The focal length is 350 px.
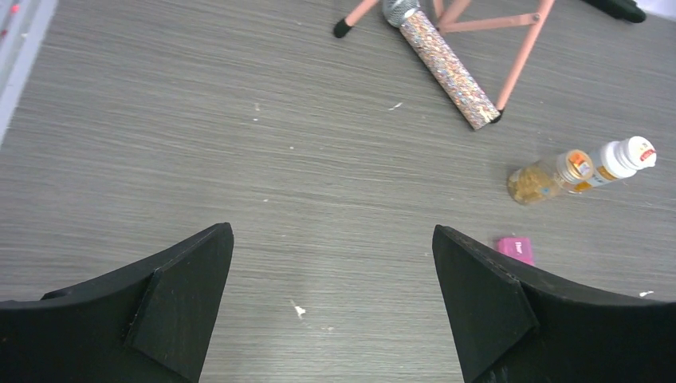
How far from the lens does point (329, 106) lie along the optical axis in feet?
1.472

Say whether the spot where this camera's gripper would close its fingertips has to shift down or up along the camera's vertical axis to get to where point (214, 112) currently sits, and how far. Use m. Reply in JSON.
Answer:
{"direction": "up", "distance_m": 0.113}

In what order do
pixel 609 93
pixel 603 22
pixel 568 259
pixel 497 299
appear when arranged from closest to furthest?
1. pixel 497 299
2. pixel 568 259
3. pixel 609 93
4. pixel 603 22

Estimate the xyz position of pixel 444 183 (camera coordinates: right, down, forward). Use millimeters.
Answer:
(142, -12, 458)

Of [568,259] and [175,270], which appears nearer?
[175,270]

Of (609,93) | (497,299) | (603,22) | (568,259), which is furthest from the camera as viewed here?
(603,22)

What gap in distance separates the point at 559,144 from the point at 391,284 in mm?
356

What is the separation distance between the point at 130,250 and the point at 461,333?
1.117 feet

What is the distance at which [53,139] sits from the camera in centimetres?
35.8

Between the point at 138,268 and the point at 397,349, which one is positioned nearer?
the point at 138,268

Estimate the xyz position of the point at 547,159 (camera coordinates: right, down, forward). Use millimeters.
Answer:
(261, -40, 426)

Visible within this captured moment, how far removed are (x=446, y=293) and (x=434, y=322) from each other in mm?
299

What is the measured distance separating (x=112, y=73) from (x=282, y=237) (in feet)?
0.892

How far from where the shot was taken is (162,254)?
10.8cm

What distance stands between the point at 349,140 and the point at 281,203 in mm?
121

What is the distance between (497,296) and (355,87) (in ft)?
1.349

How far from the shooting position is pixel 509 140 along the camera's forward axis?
0.505m

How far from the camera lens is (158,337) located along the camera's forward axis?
0.089m

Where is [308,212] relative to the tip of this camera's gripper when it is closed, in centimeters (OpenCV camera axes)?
(-3.1, 0.6, 25.3)

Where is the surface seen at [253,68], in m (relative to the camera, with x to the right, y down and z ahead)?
(-0.108, -0.158, 0.437)

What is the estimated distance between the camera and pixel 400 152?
455mm

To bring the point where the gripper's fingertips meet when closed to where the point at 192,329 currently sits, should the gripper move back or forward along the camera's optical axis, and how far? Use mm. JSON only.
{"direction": "back", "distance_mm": 40}

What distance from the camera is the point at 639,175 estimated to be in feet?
1.806

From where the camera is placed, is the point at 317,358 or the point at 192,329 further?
the point at 317,358

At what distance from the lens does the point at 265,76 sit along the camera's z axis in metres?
0.438

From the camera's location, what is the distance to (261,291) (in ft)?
1.201

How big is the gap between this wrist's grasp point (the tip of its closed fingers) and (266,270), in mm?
245
